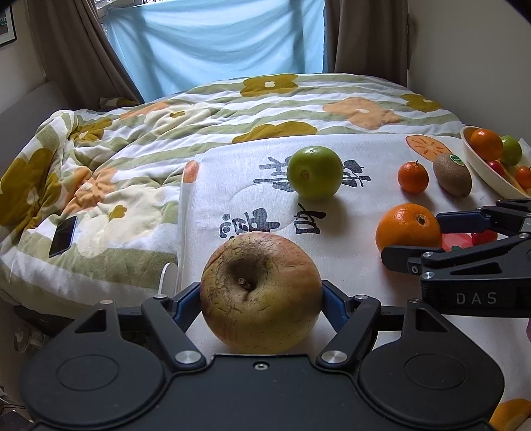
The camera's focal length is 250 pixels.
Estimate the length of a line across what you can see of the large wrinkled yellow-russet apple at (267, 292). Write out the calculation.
Physical span ~ 6.4 cm
Edge pixels: (199, 292), (322, 292)
Span in pixels = 322 - 199 = 123 px
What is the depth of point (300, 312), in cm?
11.4
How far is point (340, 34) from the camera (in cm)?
102.1
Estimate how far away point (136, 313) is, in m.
0.086
